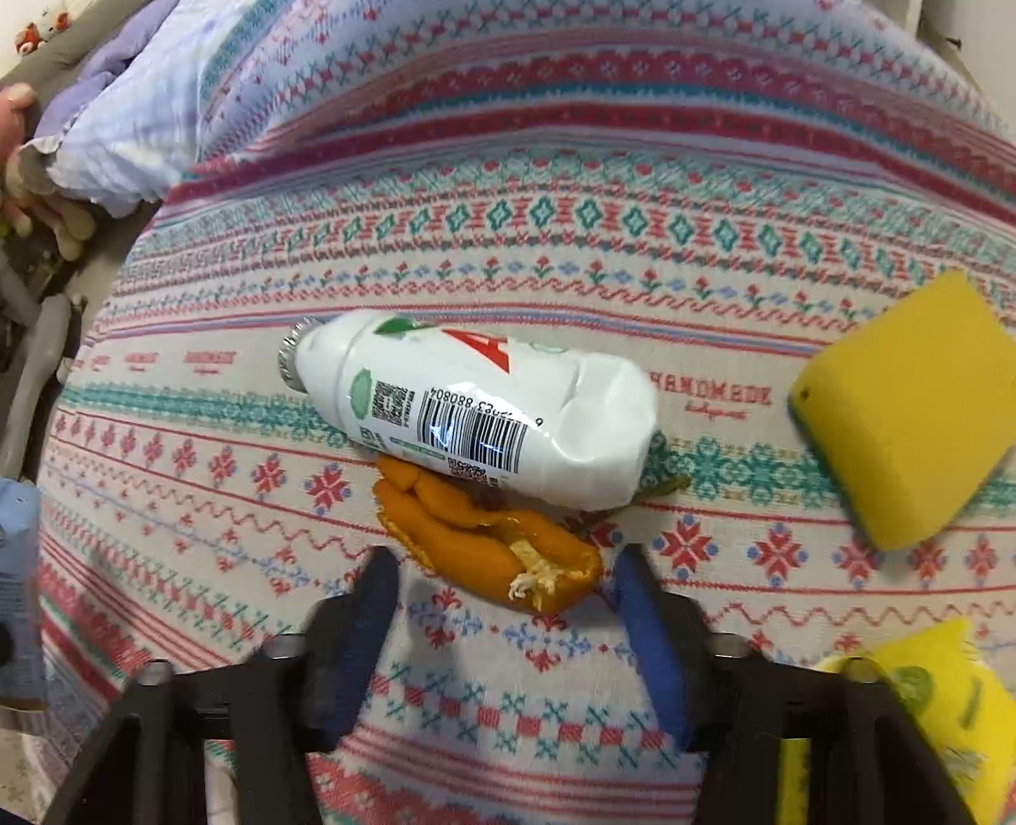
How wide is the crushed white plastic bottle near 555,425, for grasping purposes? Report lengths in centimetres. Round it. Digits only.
4
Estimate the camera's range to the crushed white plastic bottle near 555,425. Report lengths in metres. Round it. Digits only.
0.09
